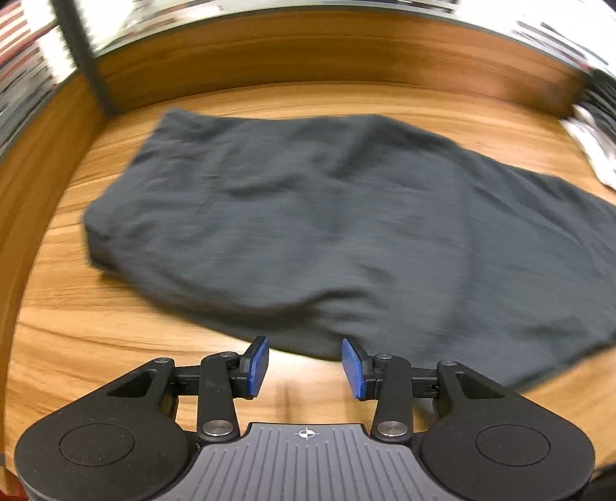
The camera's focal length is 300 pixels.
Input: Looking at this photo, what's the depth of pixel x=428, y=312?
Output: About 7.7 in.
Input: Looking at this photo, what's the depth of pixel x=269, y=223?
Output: About 8.7 in.
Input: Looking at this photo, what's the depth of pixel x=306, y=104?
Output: About 14.3 in.
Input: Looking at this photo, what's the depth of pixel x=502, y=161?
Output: About 12.3 in.
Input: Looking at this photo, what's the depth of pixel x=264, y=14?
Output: About 12.1 in.
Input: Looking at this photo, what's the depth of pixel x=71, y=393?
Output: About 6.7 in.
